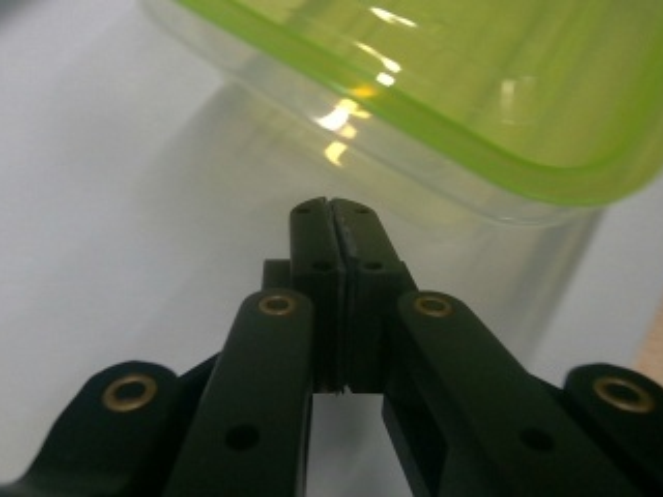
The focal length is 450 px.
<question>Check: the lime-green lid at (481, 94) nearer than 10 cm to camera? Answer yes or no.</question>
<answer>No</answer>
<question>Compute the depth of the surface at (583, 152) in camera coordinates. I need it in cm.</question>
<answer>14.6</answer>
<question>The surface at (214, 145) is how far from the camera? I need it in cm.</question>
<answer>13.1</answer>
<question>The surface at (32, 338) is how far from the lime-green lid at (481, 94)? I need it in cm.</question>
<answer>14.9</answer>
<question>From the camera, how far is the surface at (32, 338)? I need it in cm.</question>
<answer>10.6</answer>
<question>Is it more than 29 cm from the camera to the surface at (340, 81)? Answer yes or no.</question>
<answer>No</answer>
